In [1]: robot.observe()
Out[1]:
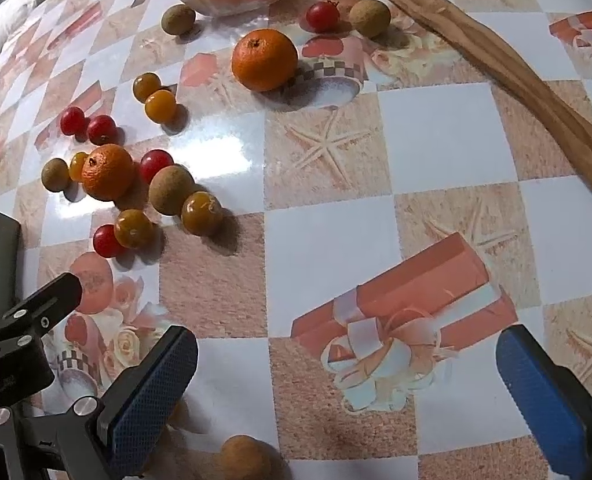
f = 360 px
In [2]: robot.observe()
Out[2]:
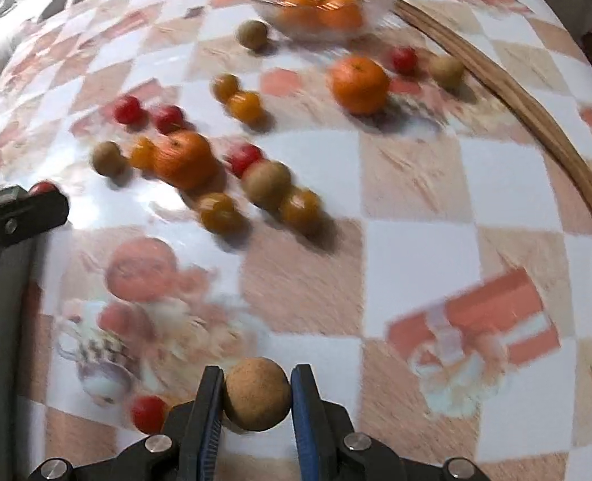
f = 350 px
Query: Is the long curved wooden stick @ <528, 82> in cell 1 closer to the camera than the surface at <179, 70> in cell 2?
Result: yes
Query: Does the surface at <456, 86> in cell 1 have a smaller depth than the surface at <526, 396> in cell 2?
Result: no
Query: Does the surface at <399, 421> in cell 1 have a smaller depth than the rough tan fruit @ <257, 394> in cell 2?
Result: no
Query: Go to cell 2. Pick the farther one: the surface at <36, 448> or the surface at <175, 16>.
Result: surface at <175, 16>
